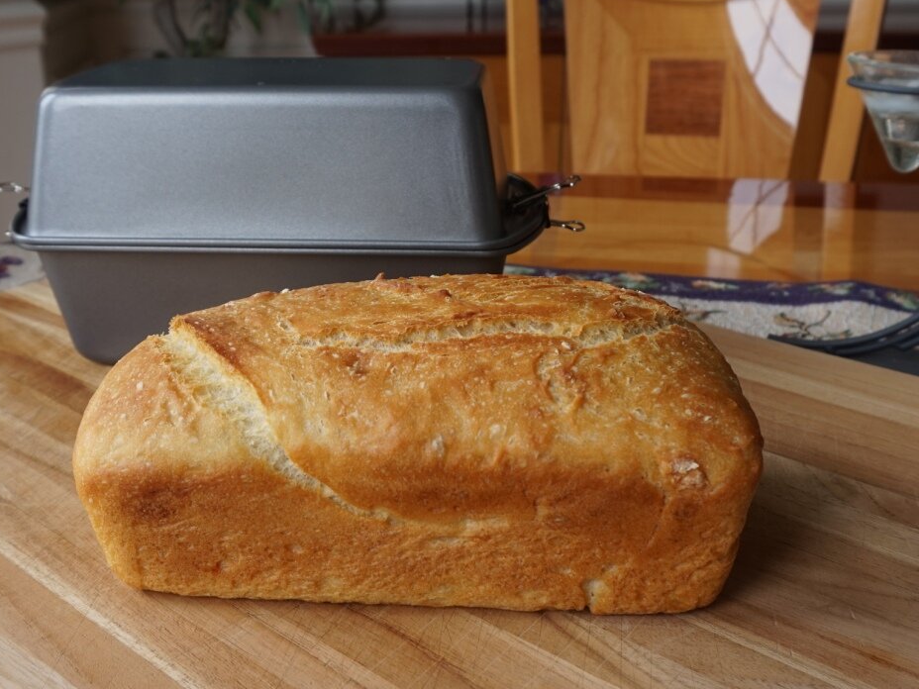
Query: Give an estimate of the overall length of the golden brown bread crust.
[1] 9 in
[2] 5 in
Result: [1] 9 in
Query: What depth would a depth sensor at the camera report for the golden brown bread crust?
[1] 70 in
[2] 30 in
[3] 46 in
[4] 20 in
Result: [4] 20 in
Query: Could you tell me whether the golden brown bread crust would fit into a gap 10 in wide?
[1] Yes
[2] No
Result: [1] Yes
